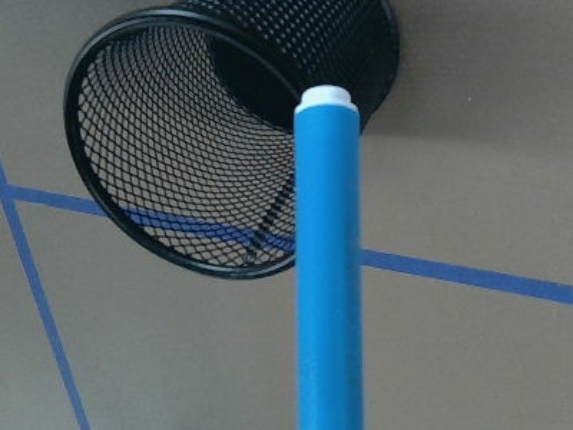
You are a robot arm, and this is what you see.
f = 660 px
- Judging by depth only, is pixel 431,68 nearer to the viewer than pixel 123,241? Write 1 for yes and 0 for no.
- 1
- Less than 30 centimeters between the lens and pixel 302,234? Write 1 for yes and 0 for no.
- 1
- What is the direct line distance between pixel 431,68 and pixel 404,258 (cm)?
- 9.6 centimeters
- what depth is pixel 404,258 at
[cm]
- 31.3 centimeters
- Need the closer of pixel 16,151 and pixel 487,184 to the camera.
- Pixel 487,184
- What's the range from the camera to pixel 563,328 (cm)?
- 30.5 centimeters
- What's the as-the-crow-flies distance from pixel 302,234 to pixel 563,328 (cm)?
- 20.5 centimeters
